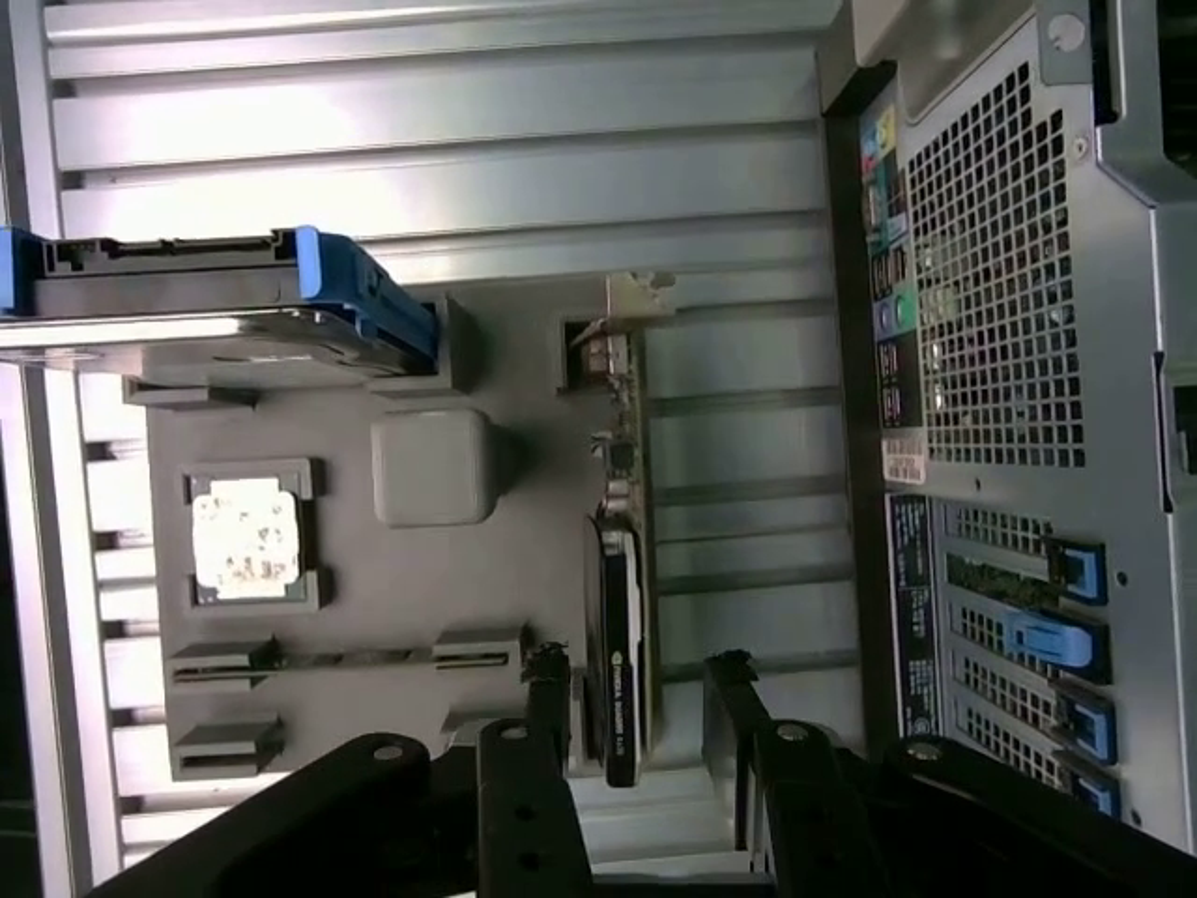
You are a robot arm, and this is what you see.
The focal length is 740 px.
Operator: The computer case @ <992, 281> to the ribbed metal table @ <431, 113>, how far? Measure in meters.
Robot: 0.24 m.
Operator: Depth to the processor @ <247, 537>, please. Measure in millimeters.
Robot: 304 mm.
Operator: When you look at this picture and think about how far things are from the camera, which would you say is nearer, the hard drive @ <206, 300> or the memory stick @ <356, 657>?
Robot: The hard drive.
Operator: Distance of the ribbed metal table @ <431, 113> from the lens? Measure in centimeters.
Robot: 32 cm.
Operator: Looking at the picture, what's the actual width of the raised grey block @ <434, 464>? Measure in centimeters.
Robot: 3 cm.
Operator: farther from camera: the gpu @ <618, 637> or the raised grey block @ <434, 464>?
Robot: The gpu.
